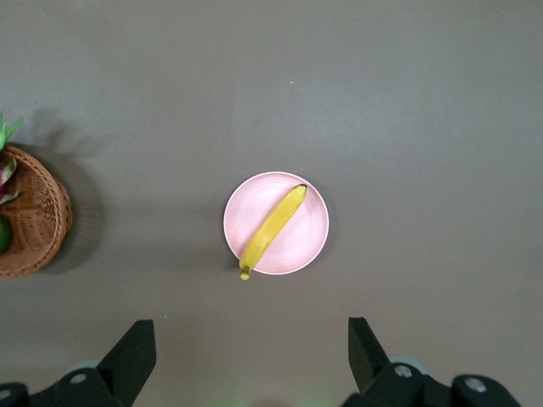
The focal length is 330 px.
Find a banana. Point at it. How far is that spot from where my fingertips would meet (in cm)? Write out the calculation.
Where the fingertips would meet: at (252, 324), depth ≈ 16.4 cm
Banana: at (282, 214), depth ≈ 60.0 cm
Ahead = object depth − fingertip depth = 60.0 − 16.4 = 43.6 cm
Right of the fingertips ≈ 2.6 cm
Down from the fingertips ≈ -4.3 cm
Straight-line distance = √(ahead² + right² + down²) = √(43.6² + 2.6² + (-4.3)²) = 43.9 cm
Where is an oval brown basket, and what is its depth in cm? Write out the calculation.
Location: (38, 215)
Edge pixels: (36, 159), (36, 270)
Span in pixels = 270 − 159 = 111 px
Real span ≈ 20.1 cm
Depth = focal length × real span ÷ span in pixels = 330 × 20.1 ÷ 111 = 59.8 cm
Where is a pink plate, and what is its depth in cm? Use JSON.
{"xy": [299, 243], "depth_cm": 63.7}
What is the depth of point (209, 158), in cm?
62.7
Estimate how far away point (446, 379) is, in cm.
67.5
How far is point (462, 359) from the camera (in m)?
0.67
